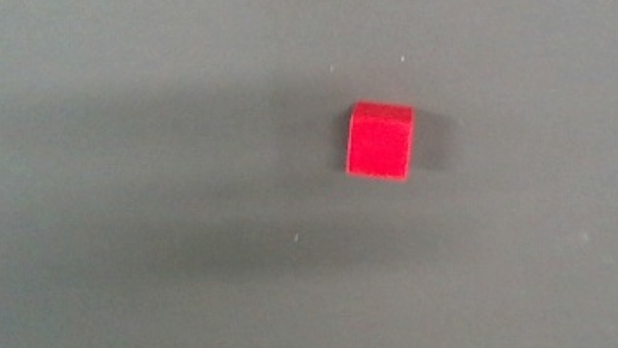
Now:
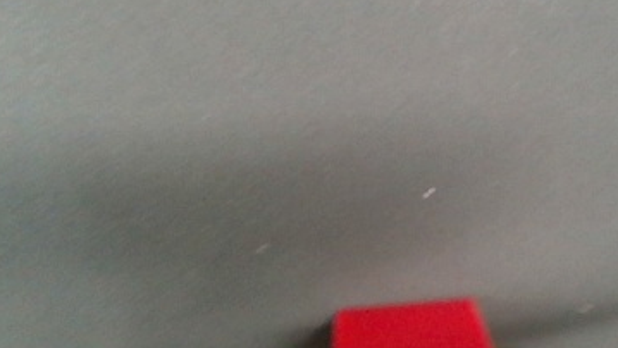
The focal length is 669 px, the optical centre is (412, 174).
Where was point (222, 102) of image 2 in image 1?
[325, 11]
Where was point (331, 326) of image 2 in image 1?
[352, 109]
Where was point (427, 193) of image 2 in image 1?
[398, 62]
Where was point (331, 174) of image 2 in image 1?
[361, 47]
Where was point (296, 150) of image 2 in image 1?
[350, 35]
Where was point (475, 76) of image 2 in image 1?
[424, 19]
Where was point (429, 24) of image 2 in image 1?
out of view
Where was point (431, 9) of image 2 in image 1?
out of view
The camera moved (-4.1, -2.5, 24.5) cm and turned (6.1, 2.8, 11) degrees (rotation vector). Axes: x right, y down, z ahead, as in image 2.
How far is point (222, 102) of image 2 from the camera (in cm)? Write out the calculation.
In image 1: (325, 11)
Lens distortion: small
Corrected for the turn = (325, 11) rotated by (-6.1, -2.8, -11) degrees = (271, 106)
Shift in x = 271 - 222 = 49 px
Pixels from centre = 271 - 412 = -141 px
Depth = (focal length * move right - pixels from centre * move ahead) / shift = (669 * (-4.1) - (-141) * 24.5) / 49 = (-2742.9 - (-3454.5)) / 49 = 711.6 / 49 = 14.5 cm
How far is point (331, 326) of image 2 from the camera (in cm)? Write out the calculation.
In image 1: (352, 109)
Lens distortion: small
Corrected for the turn = (352, 109) rotated by (-6.1, -2.8, -11) degrees = (315, 196)
Shift in y = 196 - 326 = -130 px
Pixels from centre = 196 - 174 = 22 px
Depth = (focal length * move down - pixels from centre * move ahead) / shift = (669 * (-2.5) - 22 * 24.5) / (-130) = (-1672.5 - 539) / (-130) = -2211.5 / (-130) = 17.0 cm
